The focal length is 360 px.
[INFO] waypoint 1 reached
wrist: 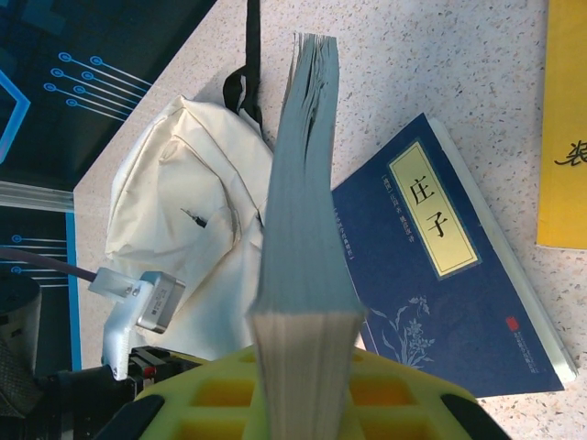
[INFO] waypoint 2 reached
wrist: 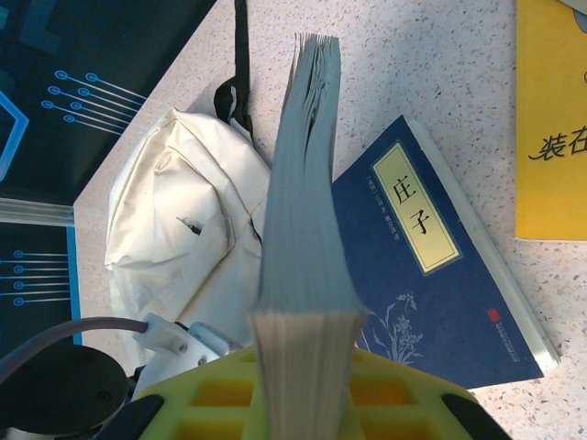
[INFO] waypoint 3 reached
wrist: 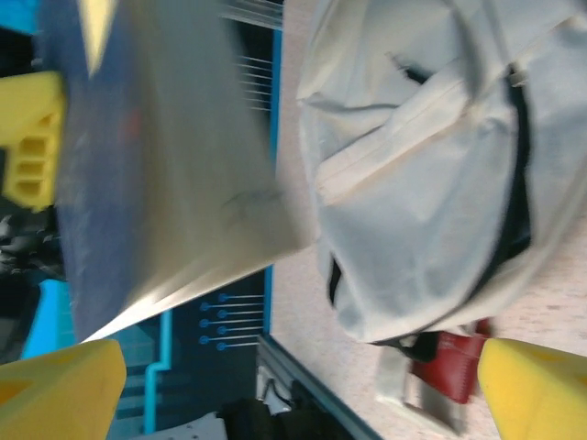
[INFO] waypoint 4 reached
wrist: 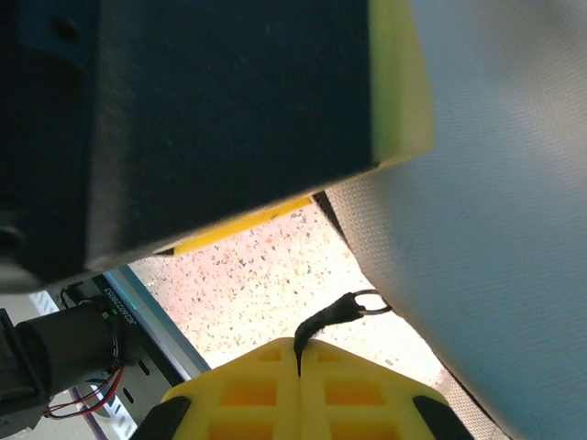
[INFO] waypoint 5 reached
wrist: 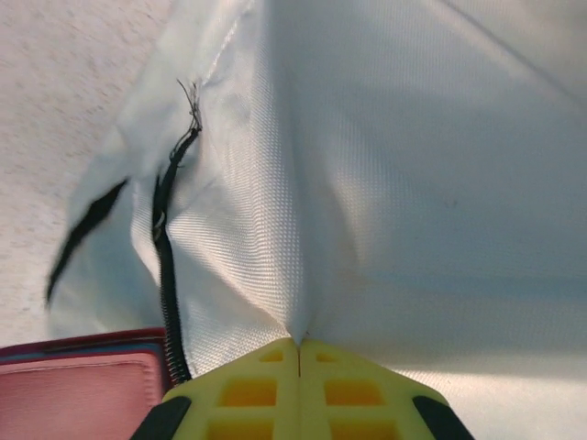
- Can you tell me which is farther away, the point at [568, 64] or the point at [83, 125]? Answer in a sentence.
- Measured from the camera, the farther of the point at [568, 64] and the point at [83, 125] is the point at [83, 125].
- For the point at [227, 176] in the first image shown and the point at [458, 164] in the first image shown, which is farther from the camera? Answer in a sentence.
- Of the point at [227, 176] in the first image shown and the point at [458, 164] in the first image shown, the one farther from the camera is the point at [227, 176] in the first image shown.
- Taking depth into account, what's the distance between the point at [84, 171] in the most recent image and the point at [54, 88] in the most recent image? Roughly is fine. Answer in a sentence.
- The point at [54, 88] in the most recent image lies at a distance from the point at [84, 171] in the most recent image of about 83mm.
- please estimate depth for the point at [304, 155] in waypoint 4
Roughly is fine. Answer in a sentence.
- The distance between the lens and the point at [304, 155] in waypoint 4 is 42mm.
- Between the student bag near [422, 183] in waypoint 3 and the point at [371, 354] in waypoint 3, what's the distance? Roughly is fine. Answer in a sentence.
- As the crow flies, the student bag near [422, 183] in waypoint 3 to the point at [371, 354] in waypoint 3 is 230mm.
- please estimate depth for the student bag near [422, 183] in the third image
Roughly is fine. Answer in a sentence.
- The distance between the lens and the student bag near [422, 183] in the third image is 300mm.
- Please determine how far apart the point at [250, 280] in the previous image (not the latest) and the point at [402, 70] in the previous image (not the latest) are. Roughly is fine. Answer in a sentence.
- The point at [250, 280] in the previous image (not the latest) and the point at [402, 70] in the previous image (not the latest) are 207mm apart.
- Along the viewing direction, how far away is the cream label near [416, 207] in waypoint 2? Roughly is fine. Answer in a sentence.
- The camera sees the cream label near [416, 207] in waypoint 2 at a depth of 254mm.
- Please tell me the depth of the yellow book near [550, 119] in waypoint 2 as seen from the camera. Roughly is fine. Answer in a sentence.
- The distance from the camera to the yellow book near [550, 119] in waypoint 2 is 219mm.
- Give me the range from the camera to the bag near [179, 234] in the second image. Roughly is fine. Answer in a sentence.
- Looking through the camera, the bag near [179, 234] in the second image is about 455mm away.
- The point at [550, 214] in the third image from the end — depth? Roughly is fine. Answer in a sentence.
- The depth of the point at [550, 214] in the third image from the end is 199mm.
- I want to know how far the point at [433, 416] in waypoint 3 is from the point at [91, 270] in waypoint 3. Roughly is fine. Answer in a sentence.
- A straight line from the point at [433, 416] in waypoint 3 to the point at [91, 270] in waypoint 3 would be 318mm long.
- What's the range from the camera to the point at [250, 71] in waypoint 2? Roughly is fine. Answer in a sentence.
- The point at [250, 71] in waypoint 2 has a depth from the camera of 446mm.
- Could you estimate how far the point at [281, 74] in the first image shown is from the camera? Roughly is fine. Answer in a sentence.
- The camera is separated from the point at [281, 74] in the first image shown by 408mm.
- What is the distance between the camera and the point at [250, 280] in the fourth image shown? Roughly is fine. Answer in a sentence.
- The camera sees the point at [250, 280] in the fourth image shown at a depth of 242mm.
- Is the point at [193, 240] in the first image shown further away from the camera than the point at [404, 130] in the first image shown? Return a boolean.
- True
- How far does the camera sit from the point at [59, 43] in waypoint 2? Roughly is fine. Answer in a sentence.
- The camera sees the point at [59, 43] in waypoint 2 at a depth of 529mm.
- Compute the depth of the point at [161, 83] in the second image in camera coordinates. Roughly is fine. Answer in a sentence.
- In camera coordinates, the point at [161, 83] in the second image has a depth of 605mm.
